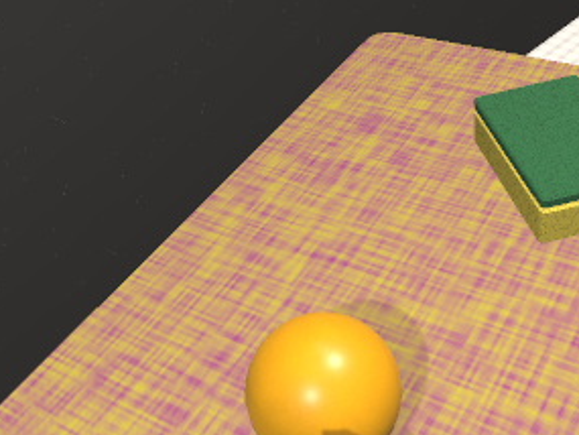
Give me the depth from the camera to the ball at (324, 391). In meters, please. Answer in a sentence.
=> From the lens, the ball at (324, 391) is about 0.27 m away.
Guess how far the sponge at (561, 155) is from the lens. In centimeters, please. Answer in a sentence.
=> The sponge at (561, 155) is at a depth of 38 cm.
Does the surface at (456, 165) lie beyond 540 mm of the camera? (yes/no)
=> No.
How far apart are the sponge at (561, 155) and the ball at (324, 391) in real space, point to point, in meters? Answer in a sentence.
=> Measured point to point, the sponge at (561, 155) and the ball at (324, 391) are 0.18 m apart.
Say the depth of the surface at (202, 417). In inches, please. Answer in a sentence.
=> The estimated depth of the surface at (202, 417) from the camera is 13 in.
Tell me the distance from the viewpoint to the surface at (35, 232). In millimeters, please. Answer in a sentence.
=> The camera sees the surface at (35, 232) at a depth of 659 mm.
